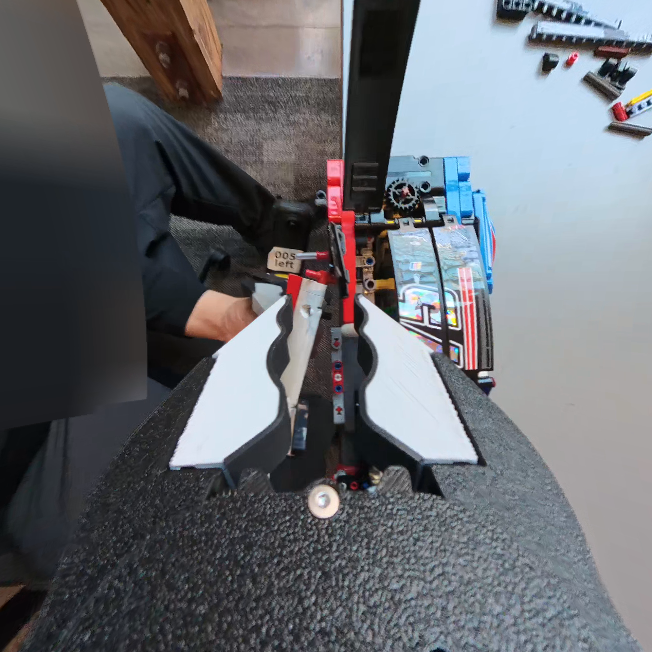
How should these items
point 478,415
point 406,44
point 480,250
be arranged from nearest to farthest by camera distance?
1. point 478,415
2. point 406,44
3. point 480,250

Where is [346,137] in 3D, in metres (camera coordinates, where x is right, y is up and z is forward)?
(0.010, 0.091, 0.132)

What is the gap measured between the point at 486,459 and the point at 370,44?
0.15 meters

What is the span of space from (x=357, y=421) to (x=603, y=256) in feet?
0.87

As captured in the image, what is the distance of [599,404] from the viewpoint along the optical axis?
21.6cm

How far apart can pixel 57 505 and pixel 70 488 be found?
0.64 inches

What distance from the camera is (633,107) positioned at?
0.22 meters

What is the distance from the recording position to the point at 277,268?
0.33 m

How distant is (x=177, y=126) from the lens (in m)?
0.44

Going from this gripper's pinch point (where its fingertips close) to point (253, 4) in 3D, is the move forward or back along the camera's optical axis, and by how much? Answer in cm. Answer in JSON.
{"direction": "forward", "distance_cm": 75.8}

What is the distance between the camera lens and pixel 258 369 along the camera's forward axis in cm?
8.7

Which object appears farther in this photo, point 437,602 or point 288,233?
point 288,233

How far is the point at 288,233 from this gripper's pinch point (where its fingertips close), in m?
0.18

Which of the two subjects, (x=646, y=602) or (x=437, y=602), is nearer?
(x=437, y=602)

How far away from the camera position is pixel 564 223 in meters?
0.22

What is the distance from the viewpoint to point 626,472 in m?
0.21

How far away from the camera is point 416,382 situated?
8.3 cm

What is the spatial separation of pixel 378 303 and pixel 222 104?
1094 mm

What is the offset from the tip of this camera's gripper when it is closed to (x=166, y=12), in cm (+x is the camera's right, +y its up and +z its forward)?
(-38.5, 74.3, 50.8)

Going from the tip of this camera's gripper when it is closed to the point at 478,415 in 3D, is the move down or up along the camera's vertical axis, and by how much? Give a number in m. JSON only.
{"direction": "down", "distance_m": 0.038}

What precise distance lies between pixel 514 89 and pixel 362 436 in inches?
11.88

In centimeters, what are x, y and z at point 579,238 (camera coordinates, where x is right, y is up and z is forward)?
(20.3, 7.0, 21.9)

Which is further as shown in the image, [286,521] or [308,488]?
[308,488]

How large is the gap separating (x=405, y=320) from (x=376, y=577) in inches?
4.63

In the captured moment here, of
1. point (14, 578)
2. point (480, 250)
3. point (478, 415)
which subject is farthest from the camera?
point (14, 578)

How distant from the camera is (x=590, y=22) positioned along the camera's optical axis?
21.8 cm

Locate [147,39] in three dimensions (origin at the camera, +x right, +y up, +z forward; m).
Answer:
(-0.468, 0.752, 0.719)
